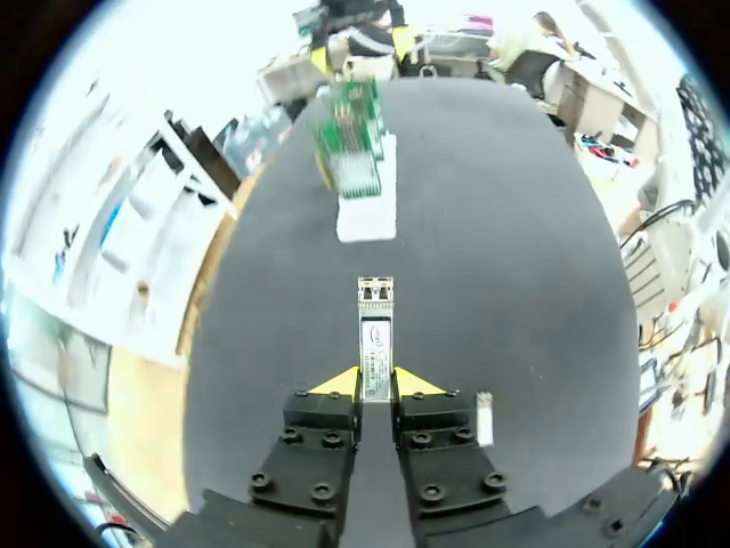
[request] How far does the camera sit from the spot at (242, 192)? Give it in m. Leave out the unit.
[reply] 1.69
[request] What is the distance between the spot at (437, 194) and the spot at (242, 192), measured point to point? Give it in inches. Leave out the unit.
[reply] 75
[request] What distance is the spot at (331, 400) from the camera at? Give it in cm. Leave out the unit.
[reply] 8
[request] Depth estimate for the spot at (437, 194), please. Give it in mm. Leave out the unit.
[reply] 330
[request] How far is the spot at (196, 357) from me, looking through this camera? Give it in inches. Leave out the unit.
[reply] 11
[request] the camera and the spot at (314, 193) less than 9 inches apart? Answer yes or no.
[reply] No
